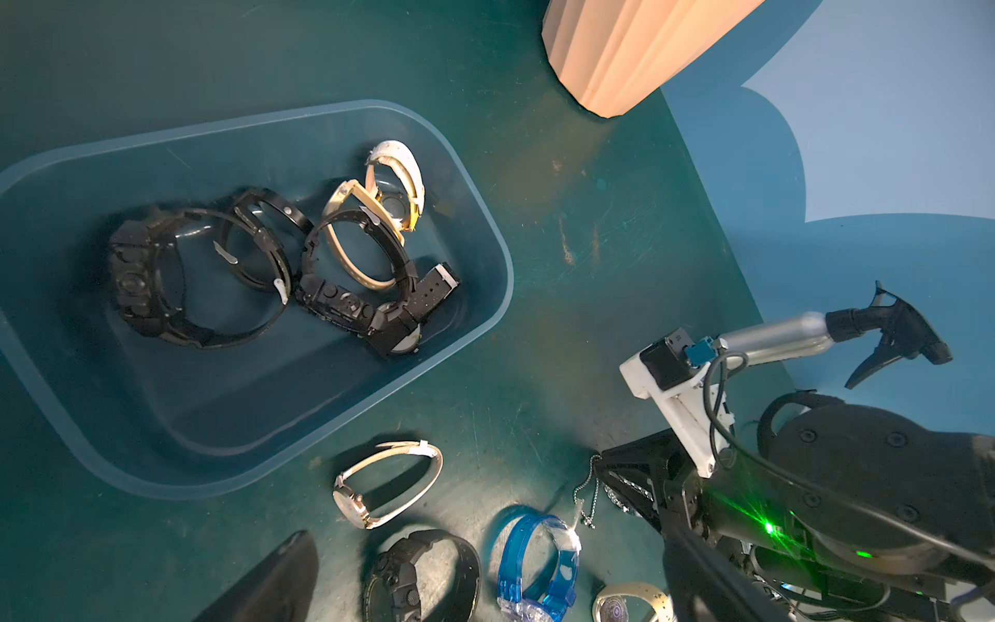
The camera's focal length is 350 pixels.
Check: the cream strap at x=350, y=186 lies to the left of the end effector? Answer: yes
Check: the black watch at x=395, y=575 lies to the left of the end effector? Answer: yes
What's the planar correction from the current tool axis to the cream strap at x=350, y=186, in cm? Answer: Shift 9.8 cm left and 6.1 cm up.
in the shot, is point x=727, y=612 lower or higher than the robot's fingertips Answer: In the shot, point x=727, y=612 appears lower than the robot's fingertips.
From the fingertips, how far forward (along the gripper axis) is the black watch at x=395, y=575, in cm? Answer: Around 5.6 cm forward.
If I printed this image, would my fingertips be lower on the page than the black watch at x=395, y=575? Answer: No.
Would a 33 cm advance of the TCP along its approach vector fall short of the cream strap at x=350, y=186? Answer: no
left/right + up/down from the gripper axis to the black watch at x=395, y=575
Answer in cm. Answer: Go 5.5 cm left and 12.0 cm down.
